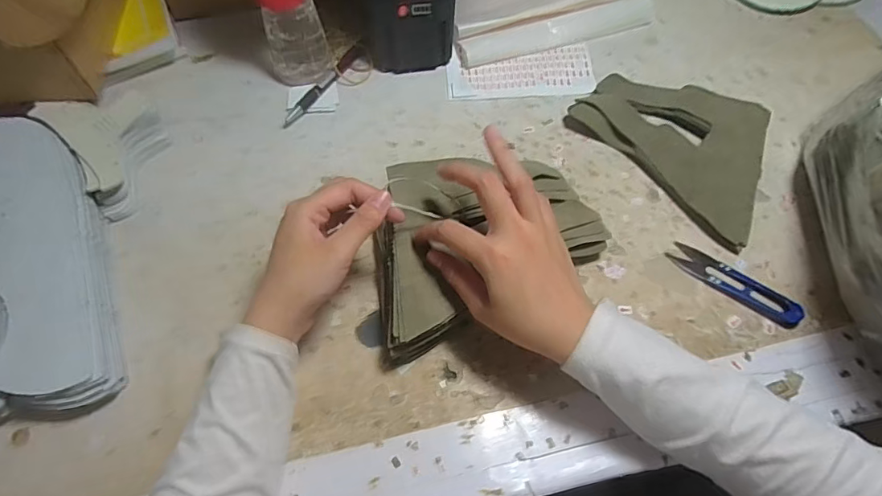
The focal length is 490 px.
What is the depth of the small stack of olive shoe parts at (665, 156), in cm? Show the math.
Opposite edges: (568, 106), (747, 242)
Actual size across the line of sight ≈ 20.2 cm
Size in pixels = √((747 - 568)² + (242 - 106)²) = 225 px
Distance = focal length × actual size / size in pixels = 490 × 20.2 / 225 = 44.0 cm
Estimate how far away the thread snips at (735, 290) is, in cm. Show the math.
Opposite edges: (669, 252), (800, 324)
Actual size across the line of sight ≈ 11.8 cm
Size in pixels = √((800 - 669)² + (324 - 252)²) = 149 px
Distance = focal length × actual size / size in pixels = 490 × 11.8 / 149 = 38.8 cm
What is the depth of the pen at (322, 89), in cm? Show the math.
Opposite edges: (363, 43), (282, 127)
Actual size across the line of sight ≈ 11.6 cm
Size in pixels = √((363 - 282)² + (127 - 43)²) = 117 px
Distance = focal length × actual size / size in pixels = 490 × 11.6 / 117 = 48.6 cm
